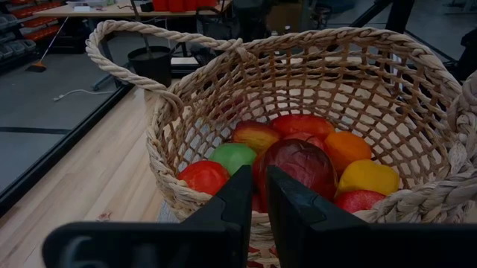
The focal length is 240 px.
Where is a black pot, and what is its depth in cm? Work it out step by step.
Pixel: (153, 68)
Edges: (132, 66), (170, 66)
Size in the image = 170 - 132 = 38 px
Physical size ~ 10.0 cm
Distance from the camera = focal length * physical size / size in the image = 240 * 10.0 / 38 = 63.2 cm
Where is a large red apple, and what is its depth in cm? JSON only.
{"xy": [356, 200], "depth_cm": 23.1}
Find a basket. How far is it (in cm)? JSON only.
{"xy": [403, 105], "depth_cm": 27.8}
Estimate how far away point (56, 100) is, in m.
2.821
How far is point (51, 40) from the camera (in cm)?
376.2
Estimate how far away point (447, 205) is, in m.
0.139
